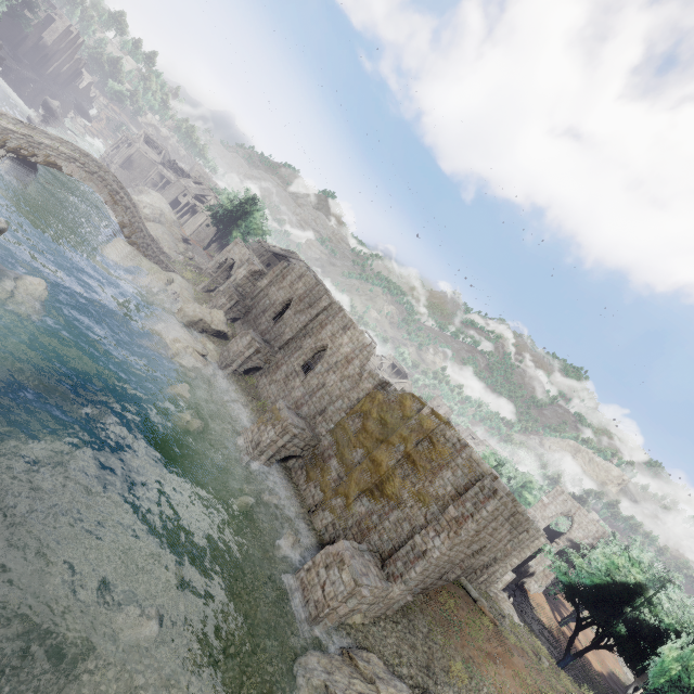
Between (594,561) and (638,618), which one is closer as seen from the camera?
(638,618)

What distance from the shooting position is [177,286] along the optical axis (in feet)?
115

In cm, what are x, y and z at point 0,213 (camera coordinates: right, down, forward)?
(-2268, -877, 2272)

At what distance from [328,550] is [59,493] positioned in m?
10.3

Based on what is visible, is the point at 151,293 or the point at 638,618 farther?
the point at 151,293

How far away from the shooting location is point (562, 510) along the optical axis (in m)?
39.1

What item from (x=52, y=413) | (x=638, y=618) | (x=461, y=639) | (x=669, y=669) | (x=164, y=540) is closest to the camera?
(x=164, y=540)

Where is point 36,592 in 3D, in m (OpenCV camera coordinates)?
(-8.19, 6.48, 9.15)

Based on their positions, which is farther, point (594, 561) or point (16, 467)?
point (594, 561)

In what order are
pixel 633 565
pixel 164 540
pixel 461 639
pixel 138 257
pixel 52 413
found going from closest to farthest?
1. pixel 164 540
2. pixel 52 413
3. pixel 461 639
4. pixel 633 565
5. pixel 138 257

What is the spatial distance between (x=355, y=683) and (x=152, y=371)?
740 inches

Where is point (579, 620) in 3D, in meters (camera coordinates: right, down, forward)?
(16.64, 19.59, 24.83)

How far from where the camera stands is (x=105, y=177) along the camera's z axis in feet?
98.1

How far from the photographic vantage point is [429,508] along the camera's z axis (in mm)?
17406

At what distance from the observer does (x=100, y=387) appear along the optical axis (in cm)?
1734

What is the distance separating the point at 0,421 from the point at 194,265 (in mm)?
33726

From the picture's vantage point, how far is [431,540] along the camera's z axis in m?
16.3

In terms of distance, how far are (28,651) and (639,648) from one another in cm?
3129

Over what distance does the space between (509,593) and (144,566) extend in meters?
32.2

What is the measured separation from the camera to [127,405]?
1788 cm

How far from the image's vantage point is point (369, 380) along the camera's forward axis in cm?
2302

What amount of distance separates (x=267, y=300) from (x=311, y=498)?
20810 mm

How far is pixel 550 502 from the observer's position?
131ft
